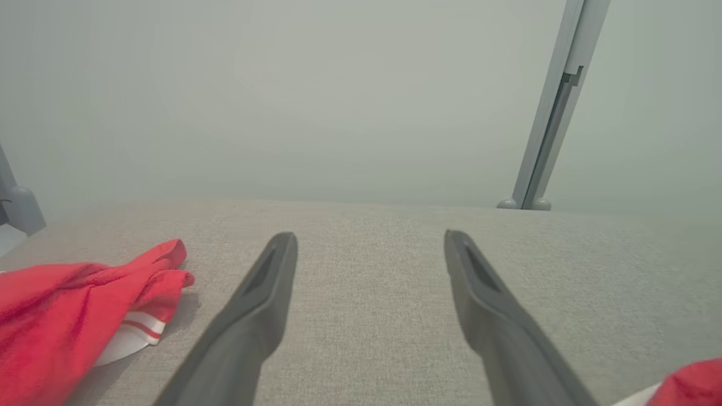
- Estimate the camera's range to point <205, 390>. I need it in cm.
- 6.0 centimetres
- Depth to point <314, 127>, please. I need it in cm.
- 67.2 centimetres
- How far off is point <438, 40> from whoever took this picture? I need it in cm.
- 60.8 centimetres
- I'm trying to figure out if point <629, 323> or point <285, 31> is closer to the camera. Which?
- point <629, 323>
